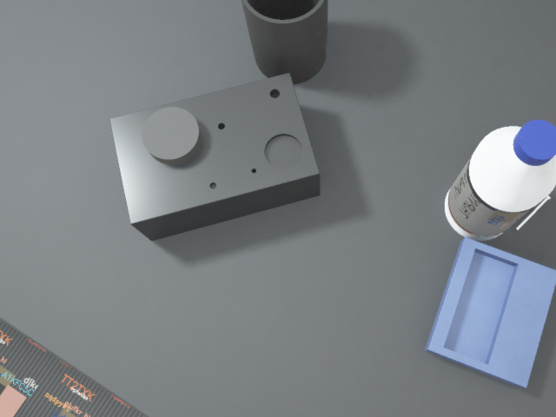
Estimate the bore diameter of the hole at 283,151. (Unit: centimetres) Around 3.4 cm.
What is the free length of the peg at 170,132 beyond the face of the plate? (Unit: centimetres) Around 1.4 cm.
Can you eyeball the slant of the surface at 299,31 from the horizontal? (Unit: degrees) Around 90°.
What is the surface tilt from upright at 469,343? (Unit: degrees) Around 90°.
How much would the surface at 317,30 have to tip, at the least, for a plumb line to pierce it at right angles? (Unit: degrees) Around 90°.
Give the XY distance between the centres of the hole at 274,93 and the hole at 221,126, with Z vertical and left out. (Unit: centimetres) Around 5.7 cm.
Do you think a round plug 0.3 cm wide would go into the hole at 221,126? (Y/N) Y.
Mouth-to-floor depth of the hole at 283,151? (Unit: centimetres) Around 0.4 cm.
